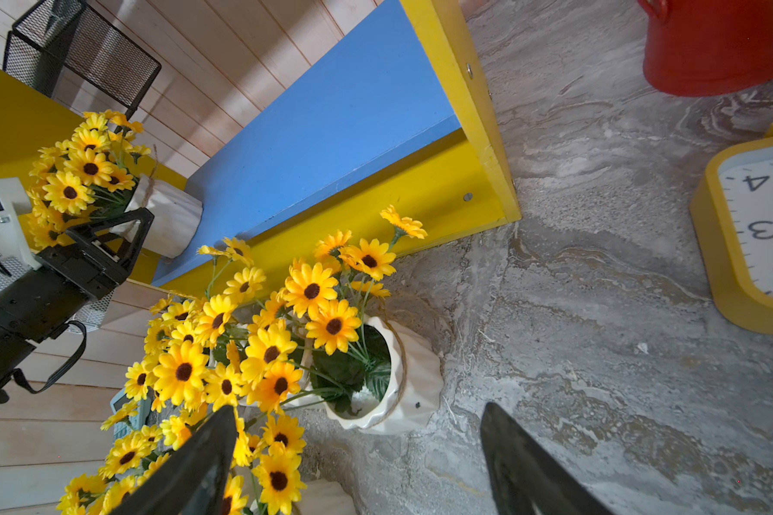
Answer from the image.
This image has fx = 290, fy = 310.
Along the approach axis only, how far from the fingertips to the blue board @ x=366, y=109? Answer in a sentence.
Projected onto the approach axis, the distance from the fingertips to the blue board comes to 22.1 cm.
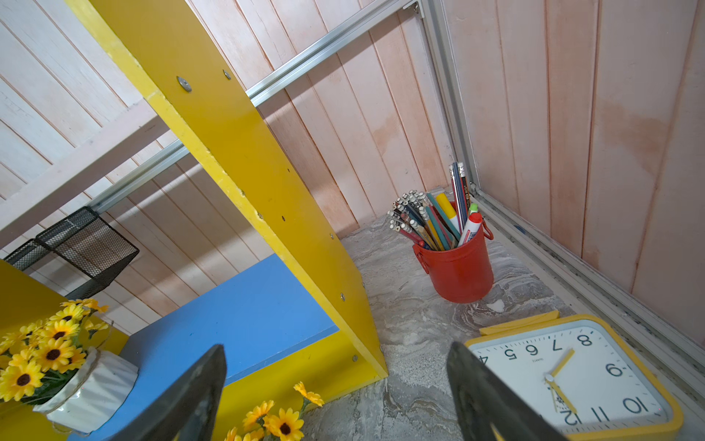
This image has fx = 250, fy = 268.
Along the approach axis only, how far from the fingertips to the yellow clock? Answer in a sentence.
Projected onto the approach axis, the distance from the fingertips to the yellow clock comes to 10.8 cm.
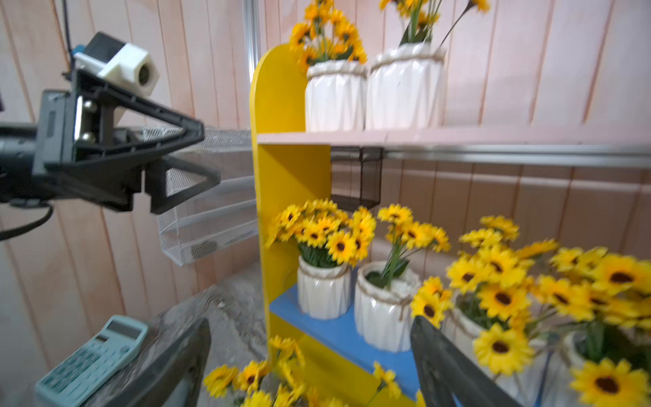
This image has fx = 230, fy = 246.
Along the approach axis only, how far from the fingertips to the blue board @ x=335, y=332? Answer in a sentence.
Projected onto the approach axis, the distance from the fingertips to the blue board @ x=335, y=332 comes to 15.8 cm.
